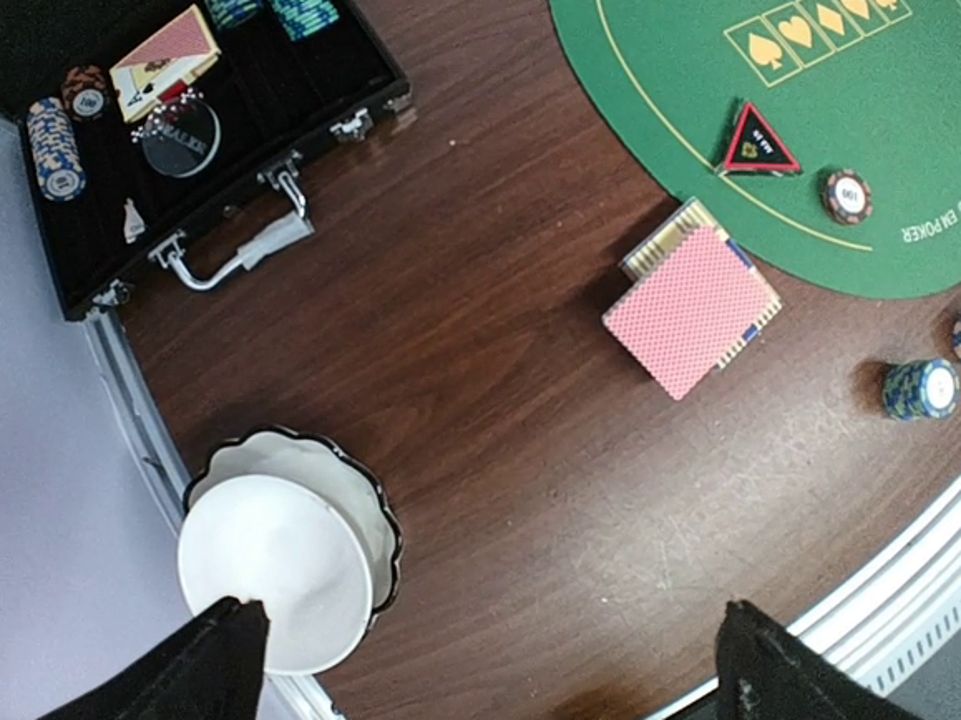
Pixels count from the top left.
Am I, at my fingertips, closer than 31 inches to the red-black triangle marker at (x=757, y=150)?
yes
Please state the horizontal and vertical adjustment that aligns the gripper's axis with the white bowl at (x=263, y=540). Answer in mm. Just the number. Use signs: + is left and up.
[121, -123]
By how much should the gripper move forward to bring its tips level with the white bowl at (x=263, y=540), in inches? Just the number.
5.8
